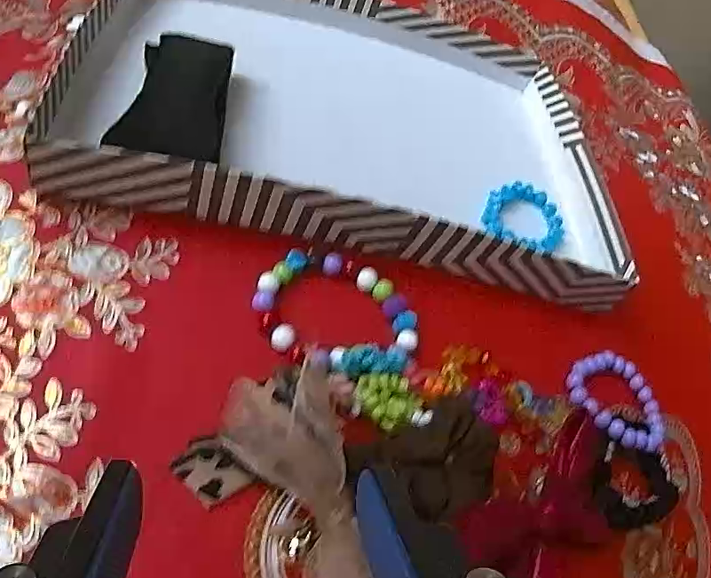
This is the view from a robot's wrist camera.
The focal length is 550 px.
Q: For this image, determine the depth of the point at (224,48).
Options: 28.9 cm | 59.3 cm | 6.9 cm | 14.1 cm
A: 28.9 cm
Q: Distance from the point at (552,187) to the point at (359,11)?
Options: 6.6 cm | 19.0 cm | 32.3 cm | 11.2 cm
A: 19.0 cm
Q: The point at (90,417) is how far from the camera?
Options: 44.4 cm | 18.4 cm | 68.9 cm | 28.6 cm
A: 18.4 cm
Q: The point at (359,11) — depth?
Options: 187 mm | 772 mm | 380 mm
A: 380 mm
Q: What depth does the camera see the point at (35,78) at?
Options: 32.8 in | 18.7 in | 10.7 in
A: 10.7 in
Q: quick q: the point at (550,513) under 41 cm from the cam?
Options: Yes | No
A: Yes
